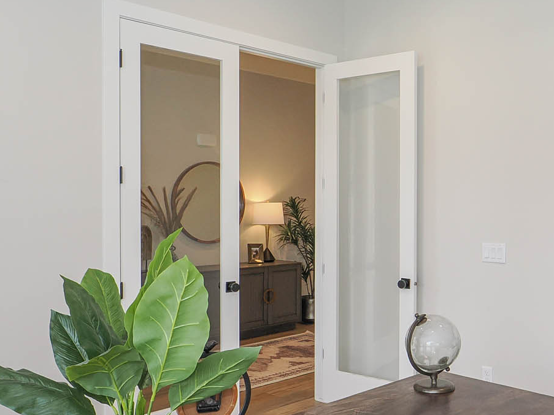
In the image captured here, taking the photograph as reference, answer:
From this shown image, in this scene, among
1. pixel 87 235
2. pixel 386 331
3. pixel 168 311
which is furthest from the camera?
pixel 386 331

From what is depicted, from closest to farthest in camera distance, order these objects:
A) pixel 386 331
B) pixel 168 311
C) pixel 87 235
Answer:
pixel 168 311 → pixel 87 235 → pixel 386 331

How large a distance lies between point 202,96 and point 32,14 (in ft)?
2.85

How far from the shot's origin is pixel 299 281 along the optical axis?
6869 millimetres

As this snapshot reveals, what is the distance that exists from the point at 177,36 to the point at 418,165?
155cm

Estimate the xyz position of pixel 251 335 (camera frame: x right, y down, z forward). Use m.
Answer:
(-0.22, 1.32, 6.45)

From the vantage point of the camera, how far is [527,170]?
3.11 metres

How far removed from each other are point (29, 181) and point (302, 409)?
215 centimetres

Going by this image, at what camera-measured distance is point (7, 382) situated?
4.34 feet

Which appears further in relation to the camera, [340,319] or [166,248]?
[340,319]

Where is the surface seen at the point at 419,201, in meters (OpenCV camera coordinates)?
(0.89, -0.04, 3.70)

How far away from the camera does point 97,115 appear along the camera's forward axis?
3.18 m

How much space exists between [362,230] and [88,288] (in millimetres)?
2690

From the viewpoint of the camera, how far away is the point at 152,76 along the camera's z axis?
3344 mm

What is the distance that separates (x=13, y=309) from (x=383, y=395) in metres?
1.77

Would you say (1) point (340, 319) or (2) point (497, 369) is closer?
(2) point (497, 369)

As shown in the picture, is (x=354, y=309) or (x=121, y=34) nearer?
(x=121, y=34)

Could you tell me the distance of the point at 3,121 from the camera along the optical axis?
2945 mm

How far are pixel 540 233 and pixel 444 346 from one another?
1371 mm

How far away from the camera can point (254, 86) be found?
23.4 feet

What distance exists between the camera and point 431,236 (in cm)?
363

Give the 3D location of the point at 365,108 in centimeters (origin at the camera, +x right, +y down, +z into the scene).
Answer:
(60, -65, 396)

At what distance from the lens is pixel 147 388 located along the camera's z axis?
145 cm
